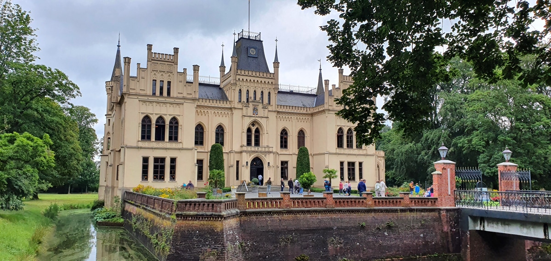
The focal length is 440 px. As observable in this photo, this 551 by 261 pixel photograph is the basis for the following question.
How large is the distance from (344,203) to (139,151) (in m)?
17.8

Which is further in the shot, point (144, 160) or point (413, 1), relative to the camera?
point (144, 160)

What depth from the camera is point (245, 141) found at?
3484cm

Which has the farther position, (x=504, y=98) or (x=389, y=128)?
(x=389, y=128)

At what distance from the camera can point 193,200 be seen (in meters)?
14.8

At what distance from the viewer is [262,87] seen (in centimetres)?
3619

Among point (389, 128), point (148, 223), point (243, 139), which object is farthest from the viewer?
point (389, 128)

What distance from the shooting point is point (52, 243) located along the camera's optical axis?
21000 mm

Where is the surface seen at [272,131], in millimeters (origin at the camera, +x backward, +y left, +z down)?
(-36000, 208, 95)

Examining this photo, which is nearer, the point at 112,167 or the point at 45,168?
the point at 45,168

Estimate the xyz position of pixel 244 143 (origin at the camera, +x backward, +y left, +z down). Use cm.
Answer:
(-3484, 244, 101)

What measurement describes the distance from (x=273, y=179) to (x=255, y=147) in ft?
10.3

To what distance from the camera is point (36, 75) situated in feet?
89.7

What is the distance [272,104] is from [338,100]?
1098 inches

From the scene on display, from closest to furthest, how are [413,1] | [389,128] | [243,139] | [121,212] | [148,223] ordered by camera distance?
[413,1] < [148,223] < [121,212] < [243,139] < [389,128]

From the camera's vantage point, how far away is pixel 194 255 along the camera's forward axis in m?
14.4

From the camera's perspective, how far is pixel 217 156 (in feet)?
110

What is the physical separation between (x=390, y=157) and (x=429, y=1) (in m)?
41.0

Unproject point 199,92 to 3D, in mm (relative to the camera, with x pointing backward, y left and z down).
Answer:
(-36094, 6277, -3129)

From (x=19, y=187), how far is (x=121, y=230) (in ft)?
23.7

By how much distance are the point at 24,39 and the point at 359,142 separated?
26479 millimetres

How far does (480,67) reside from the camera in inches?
309

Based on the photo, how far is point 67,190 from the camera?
64188mm
